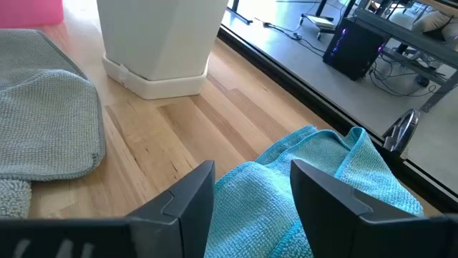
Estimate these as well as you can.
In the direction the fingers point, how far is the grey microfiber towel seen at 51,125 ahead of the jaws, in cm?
approximately 8.9 centimeters
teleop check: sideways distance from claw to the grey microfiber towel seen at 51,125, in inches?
6.5 inches left
